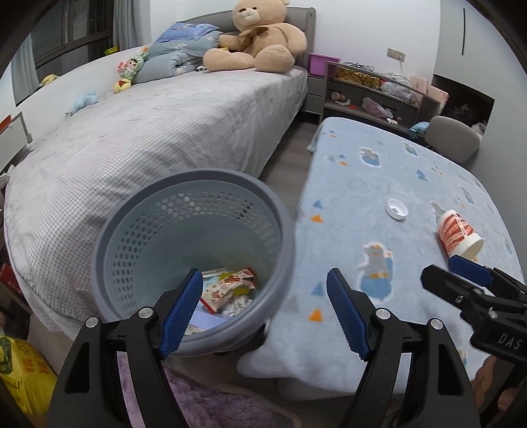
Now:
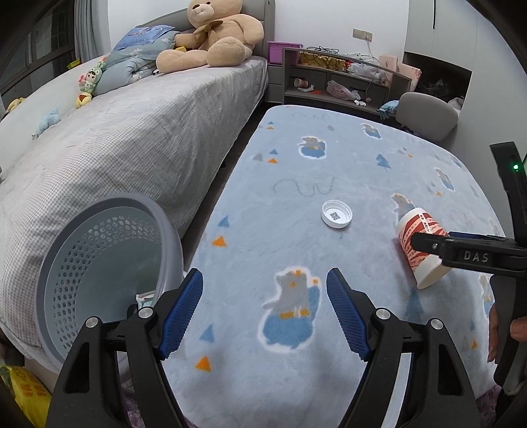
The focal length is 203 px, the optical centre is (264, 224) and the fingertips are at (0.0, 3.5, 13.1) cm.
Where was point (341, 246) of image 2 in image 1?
[402, 233]
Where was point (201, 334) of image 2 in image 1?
[312, 289]
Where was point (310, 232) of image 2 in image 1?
[380, 220]
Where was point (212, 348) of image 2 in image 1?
[323, 301]
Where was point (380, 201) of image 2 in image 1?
[423, 205]
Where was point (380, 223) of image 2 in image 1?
[424, 221]
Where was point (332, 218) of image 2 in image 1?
[394, 211]
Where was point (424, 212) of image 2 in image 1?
[456, 213]
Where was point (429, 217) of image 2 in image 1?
[460, 216]
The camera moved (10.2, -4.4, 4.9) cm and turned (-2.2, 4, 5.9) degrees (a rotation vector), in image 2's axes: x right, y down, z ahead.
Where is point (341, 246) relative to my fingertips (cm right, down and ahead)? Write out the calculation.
Match in image 1: (402, 233)
Lens distortion: too large to triangulate
Depth by eye ≈ 22.5 cm
Right of the camera ≈ 9.0 cm
Down from the camera ≈ 2.6 cm
From the fingertips = (right, down, depth) − fingertips = (9.0, 2.6, 22.5) − (0.0, 3.5, 13.1) = (9.0, -0.9, 9.4) cm
Would the fingertips close on that exact spot? no
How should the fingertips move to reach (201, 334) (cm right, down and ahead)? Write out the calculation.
Match in image 1: (312, 289)
Lens distortion: too large to triangulate
Depth by eye ≈ 16.2 cm
Right of the camera ≈ -5.9 cm
Down from the camera ≈ 10.1 cm
From the fingertips = (right, down, depth) − fingertips = (-5.9, 10.1, 16.2) − (0.0, 3.5, 13.1) = (-5.9, 6.6, 3.1) cm
Would the fingertips close on that exact spot? no
